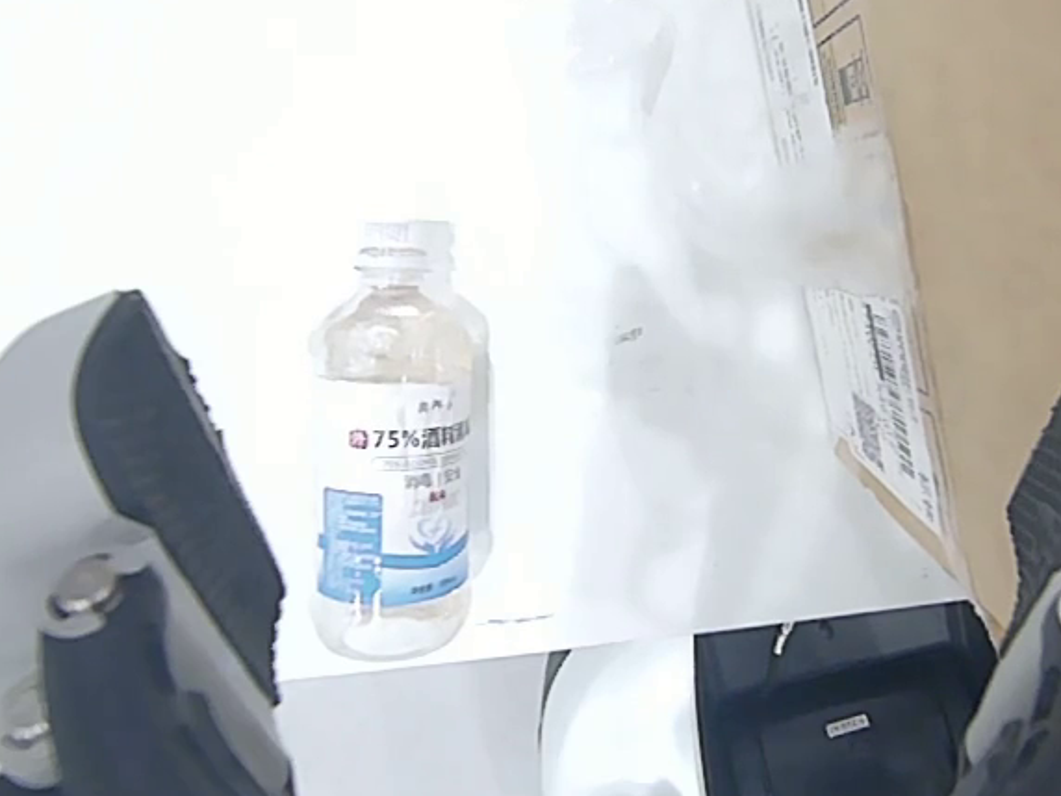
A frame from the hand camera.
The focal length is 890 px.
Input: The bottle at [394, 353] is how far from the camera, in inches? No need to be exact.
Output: Roughly 14 in.
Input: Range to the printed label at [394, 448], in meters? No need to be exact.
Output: Roughly 0.35 m.
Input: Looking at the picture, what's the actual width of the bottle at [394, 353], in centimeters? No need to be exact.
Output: Roughly 6 cm.
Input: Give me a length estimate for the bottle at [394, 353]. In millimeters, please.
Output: Roughly 177 mm.
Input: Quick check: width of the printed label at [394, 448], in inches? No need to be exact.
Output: Roughly 2 in.
